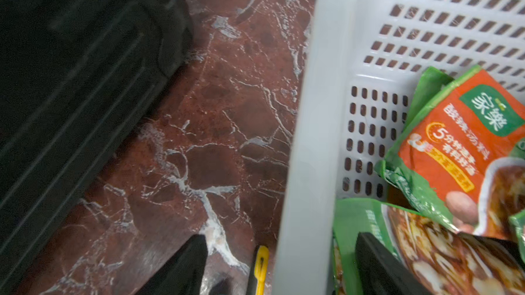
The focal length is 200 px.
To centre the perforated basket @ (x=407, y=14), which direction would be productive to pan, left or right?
right
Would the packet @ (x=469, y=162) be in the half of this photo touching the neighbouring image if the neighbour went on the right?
yes
